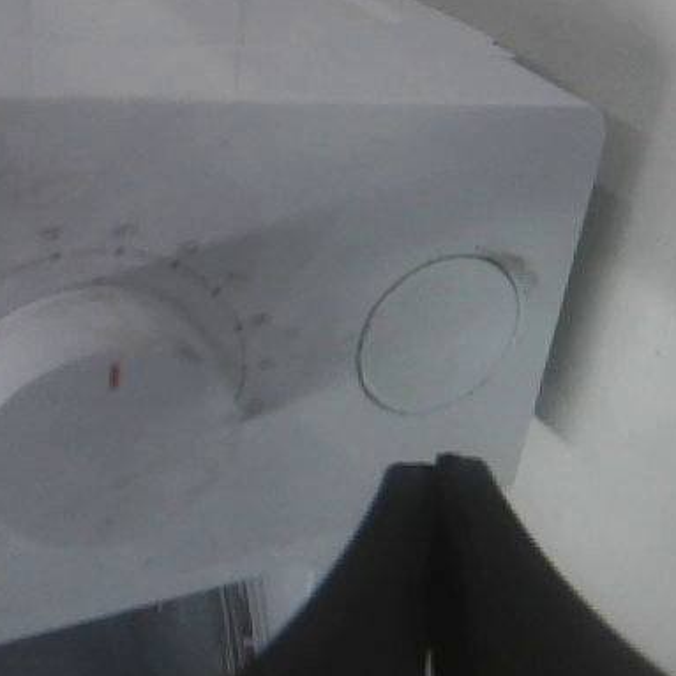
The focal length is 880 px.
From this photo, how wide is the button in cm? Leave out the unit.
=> 3.4
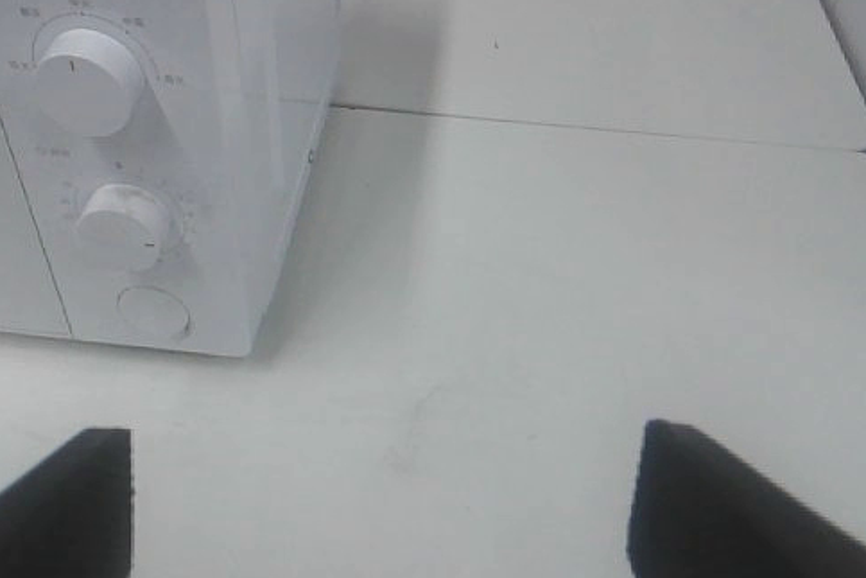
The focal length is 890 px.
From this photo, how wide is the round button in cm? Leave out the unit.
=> 3.5
